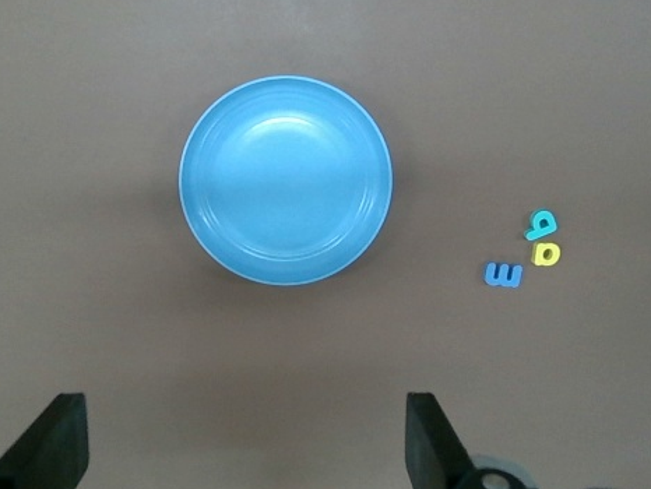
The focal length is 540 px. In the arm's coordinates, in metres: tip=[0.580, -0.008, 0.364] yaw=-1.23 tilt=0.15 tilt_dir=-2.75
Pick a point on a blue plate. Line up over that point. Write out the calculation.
Blue plate: at (285, 172)
Going straight down, the gripper lands at: (268, 175)
Gap right in the image ≈ 0.016 m
Gap up in the image ≈ 0.002 m
Image right, in the arm's axes = (cos(yaw), sin(yaw)) = (cos(-1.23), sin(-1.23)) = (0.334, -0.942)
Image up, in the arm's axes = (-sin(yaw), cos(yaw)) = (0.942, 0.334)
Move = gap right × image right + gap up × image up = 0.016 × (0.334, -0.942) + 0.002 × (0.942, 0.334) = (0.007, -0.014) m
Target = tip + move = (0.580, -0.008) + (0.007, -0.014) = (0.587, -0.022) m
Length of the move = √(0.007² + (-0.014)²) = 0.016 m
Lined up already (within 0.02 m)? 0.016 < 0.02, so yes
